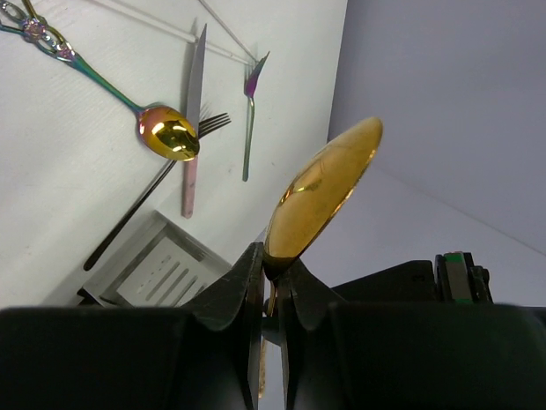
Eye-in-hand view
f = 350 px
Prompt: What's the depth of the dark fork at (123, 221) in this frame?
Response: 34.9 centimetres.

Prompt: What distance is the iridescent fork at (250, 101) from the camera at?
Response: 42.6 centimetres.

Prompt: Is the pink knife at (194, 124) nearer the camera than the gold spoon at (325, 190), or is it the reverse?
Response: The gold spoon.

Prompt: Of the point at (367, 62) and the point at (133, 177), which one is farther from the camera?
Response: The point at (367, 62).

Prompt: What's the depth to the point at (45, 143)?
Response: 23.6 centimetres.

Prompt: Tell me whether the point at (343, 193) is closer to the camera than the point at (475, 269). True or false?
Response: True.

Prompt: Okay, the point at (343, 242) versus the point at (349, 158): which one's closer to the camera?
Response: The point at (349, 158).

